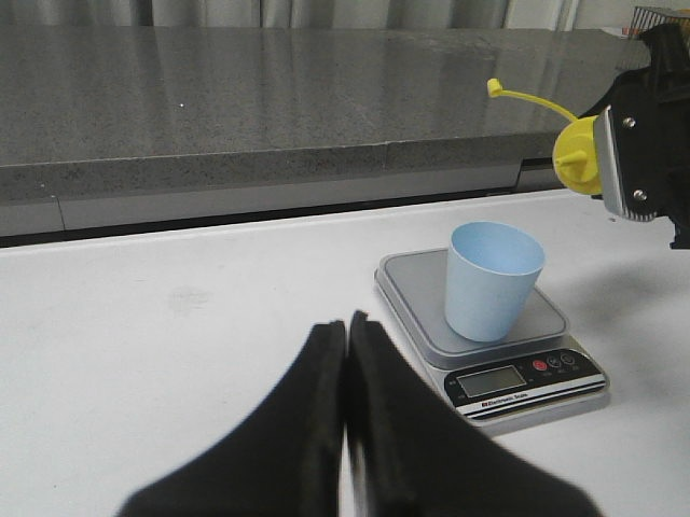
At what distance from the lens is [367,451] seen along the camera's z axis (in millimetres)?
83

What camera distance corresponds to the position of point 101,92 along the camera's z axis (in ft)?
2.389

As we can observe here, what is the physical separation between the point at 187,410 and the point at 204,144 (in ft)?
1.015

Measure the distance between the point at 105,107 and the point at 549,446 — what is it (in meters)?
0.630

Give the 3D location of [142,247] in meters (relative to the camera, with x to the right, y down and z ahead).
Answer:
(-0.228, 0.014, 0.598)

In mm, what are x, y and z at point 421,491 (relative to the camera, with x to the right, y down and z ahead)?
(8, 29, 60)

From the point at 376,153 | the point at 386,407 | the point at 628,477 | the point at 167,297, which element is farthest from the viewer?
the point at 376,153

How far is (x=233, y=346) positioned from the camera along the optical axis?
480 mm

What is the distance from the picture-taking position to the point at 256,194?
0.647m

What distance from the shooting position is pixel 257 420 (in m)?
0.077

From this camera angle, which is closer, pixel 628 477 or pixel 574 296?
pixel 628 477

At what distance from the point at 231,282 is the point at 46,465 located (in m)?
0.233

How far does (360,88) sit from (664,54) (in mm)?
510

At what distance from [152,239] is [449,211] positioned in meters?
0.378

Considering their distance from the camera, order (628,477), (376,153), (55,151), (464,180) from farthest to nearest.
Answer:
(464,180)
(376,153)
(55,151)
(628,477)

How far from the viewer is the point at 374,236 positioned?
2.134ft

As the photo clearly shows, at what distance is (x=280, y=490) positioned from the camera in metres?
0.060

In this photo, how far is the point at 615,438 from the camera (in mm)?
424

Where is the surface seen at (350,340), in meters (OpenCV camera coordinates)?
(0.001, 0.023, 0.115)

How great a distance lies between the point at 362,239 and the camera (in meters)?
0.642

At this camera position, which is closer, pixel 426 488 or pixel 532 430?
pixel 426 488

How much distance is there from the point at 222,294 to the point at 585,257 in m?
0.428

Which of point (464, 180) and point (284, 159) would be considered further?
point (464, 180)
